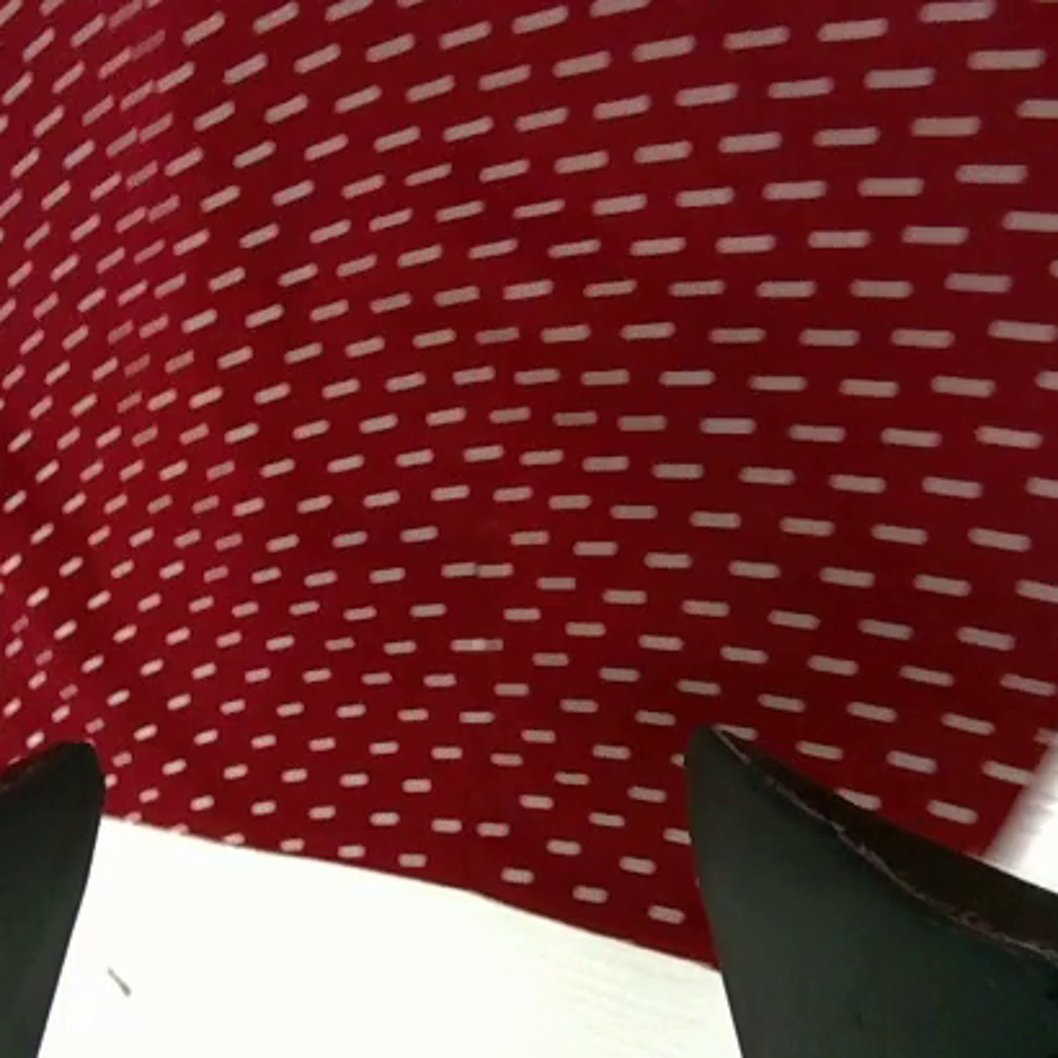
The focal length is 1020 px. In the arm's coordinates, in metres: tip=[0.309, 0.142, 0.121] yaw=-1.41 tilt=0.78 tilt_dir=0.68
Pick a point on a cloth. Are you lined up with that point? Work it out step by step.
Cloth: pixel (378, 414)
Spot straight below the gripper: (576, 637)
Error right in the picture ≈ -0.046 m
Error up in the picture ≈ 0.048 m
Picture right, in the arm's axes = (cos(yaw), sin(yaw)) = (cos(-1.41), sin(-1.41)) = (0.160, -0.987)
Picture up, in the arm's axes = (-sin(yaw), cos(yaw)) = (0.987, 0.160)
Move = error right * picture right + error up * picture up = -0.046 * (0.160, -0.987) + 0.048 * (0.987, 0.160) = (0.040, 0.053) m
New position = tip + move = (0.309, 0.142) + (0.040, 0.053) = (0.349, 0.195) m
Length of the move = sqrt(0.040^2 + 0.053^2) = 0.066 m
Lined up (within 0.02 m)? 0.066 >= 0.02, so no
